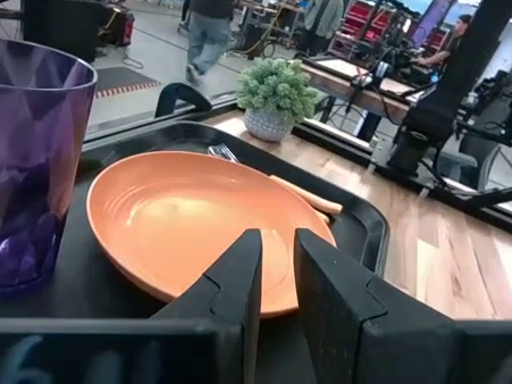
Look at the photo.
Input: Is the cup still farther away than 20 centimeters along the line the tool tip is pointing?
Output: nope
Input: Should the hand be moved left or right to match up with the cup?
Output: left
